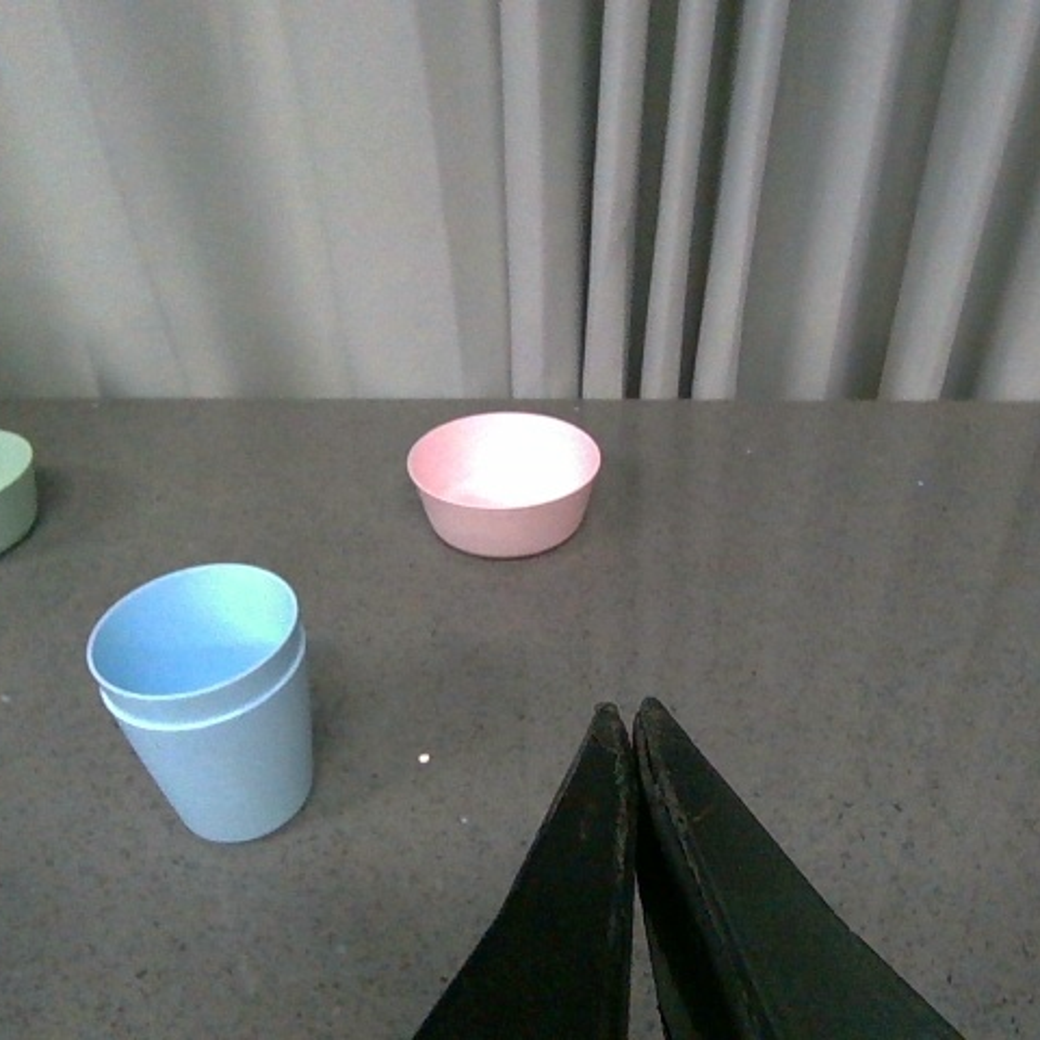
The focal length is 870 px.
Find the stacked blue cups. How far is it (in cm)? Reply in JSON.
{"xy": [206, 700], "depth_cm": 29.8}
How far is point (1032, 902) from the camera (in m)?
0.329
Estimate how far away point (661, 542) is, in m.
0.539
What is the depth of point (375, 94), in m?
0.585
